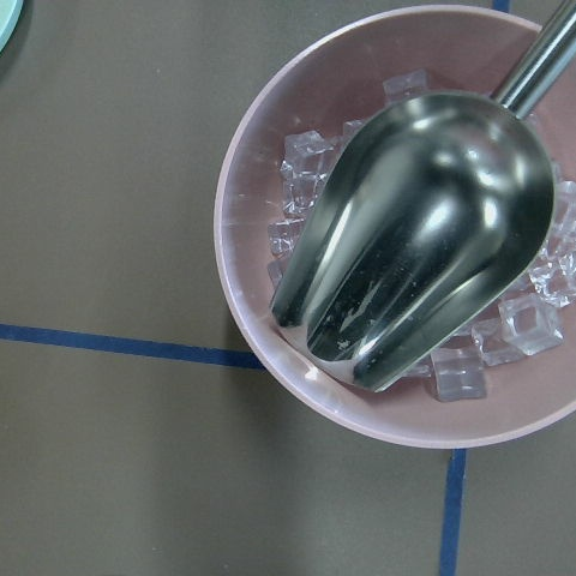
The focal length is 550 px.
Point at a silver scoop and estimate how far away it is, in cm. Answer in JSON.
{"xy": [431, 216], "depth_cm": 25.8}
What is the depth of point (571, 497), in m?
0.326
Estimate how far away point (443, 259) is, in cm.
26.2
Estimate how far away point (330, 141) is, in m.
0.312
